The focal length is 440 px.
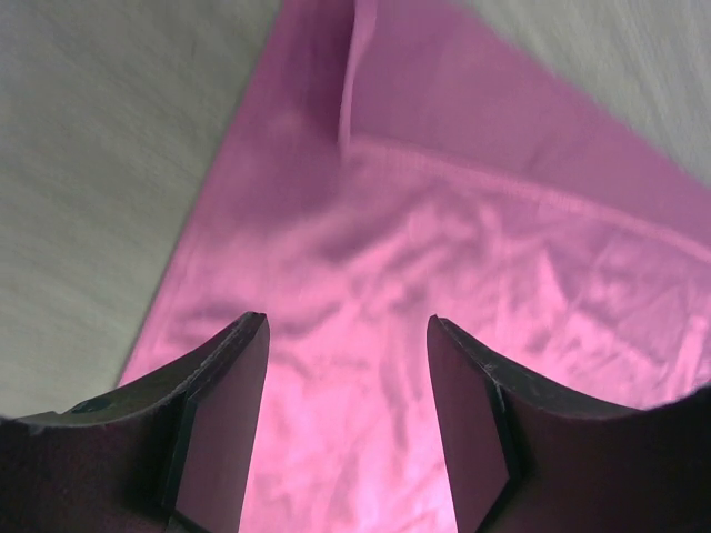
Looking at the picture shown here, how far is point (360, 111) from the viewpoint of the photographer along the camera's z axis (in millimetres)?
178

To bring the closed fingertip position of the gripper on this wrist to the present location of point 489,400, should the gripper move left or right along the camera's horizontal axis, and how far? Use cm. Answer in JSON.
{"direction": "right", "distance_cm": 2.9}

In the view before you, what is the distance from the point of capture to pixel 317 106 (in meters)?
0.170

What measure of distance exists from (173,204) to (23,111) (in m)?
0.052

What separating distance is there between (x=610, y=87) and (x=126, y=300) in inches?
9.98

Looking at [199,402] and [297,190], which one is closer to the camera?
[199,402]

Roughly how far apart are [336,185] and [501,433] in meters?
0.132

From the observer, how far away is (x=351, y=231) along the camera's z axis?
0.199 m

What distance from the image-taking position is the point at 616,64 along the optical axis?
22.0cm

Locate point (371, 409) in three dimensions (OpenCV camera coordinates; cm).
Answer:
(0.9, 8.1, 25.0)

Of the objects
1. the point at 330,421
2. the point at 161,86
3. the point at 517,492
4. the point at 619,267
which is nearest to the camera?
the point at 517,492

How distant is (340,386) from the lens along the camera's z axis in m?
0.234

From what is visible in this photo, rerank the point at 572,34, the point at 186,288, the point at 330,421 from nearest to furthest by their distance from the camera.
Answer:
the point at 186,288 < the point at 572,34 < the point at 330,421

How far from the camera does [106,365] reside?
0.586 ft

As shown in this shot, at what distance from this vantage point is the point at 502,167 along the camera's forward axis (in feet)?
0.713

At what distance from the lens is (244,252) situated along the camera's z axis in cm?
18.3

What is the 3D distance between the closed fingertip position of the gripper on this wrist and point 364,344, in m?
0.082

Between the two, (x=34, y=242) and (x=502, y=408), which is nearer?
(x=502, y=408)

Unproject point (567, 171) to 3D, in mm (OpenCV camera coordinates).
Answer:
(114, -53, 236)

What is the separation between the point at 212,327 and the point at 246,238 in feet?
0.141

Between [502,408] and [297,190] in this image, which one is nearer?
[502,408]

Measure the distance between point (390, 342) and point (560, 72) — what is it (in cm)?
15.9

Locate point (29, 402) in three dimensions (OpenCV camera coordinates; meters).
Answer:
(-0.131, 0.053, 0.172)

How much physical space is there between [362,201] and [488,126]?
0.071 metres

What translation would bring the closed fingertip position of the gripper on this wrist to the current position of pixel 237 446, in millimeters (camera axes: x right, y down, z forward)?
(-27, 27, -39)

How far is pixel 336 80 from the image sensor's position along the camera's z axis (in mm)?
169

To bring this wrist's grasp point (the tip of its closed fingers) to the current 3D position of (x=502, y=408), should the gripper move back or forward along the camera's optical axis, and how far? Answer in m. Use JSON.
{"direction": "back", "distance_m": 0.072}
